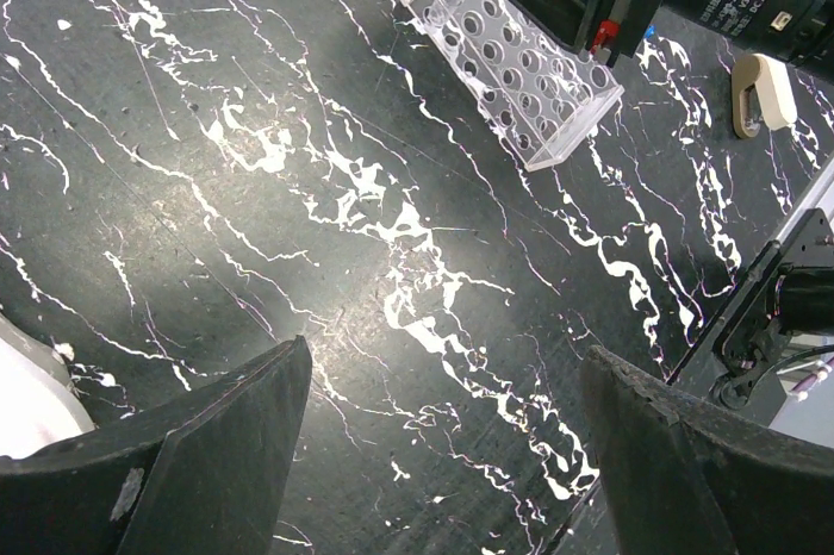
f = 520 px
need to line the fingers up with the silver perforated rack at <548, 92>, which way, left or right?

right

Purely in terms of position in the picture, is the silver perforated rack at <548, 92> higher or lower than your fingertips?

higher

